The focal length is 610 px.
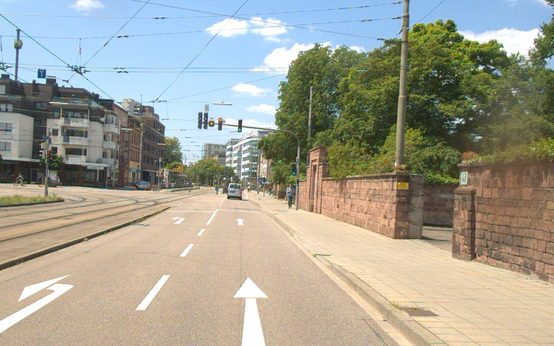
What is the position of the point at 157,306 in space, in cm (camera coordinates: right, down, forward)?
(-150, 160, 762)

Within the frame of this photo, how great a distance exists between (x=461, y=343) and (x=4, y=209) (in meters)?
25.6

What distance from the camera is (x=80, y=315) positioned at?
7028mm

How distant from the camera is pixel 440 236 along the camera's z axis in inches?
790

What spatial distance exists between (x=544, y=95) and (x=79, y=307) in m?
36.5

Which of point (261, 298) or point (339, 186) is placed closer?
point (261, 298)

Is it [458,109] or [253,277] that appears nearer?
[253,277]

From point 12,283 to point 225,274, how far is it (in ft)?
11.4

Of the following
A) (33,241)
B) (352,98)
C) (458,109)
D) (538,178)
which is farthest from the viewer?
(352,98)

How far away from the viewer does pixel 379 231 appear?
2086 centimetres

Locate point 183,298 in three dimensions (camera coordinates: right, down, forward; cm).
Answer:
(-128, 165, 838)

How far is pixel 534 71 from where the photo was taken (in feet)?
128

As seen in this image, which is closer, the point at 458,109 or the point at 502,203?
the point at 502,203

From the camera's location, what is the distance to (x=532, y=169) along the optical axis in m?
11.1

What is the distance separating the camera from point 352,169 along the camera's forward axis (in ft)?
91.1

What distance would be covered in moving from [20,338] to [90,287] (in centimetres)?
331

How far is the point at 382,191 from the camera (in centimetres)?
2078

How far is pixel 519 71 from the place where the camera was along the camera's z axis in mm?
43235

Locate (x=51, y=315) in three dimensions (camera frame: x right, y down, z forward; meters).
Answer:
(-2.63, 1.58, 7.01)

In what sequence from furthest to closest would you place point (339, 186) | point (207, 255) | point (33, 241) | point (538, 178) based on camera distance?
point (339, 186) → point (33, 241) → point (207, 255) → point (538, 178)

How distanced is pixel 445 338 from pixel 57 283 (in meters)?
6.09

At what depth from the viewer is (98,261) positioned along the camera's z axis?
482 inches

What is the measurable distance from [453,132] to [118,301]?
145ft
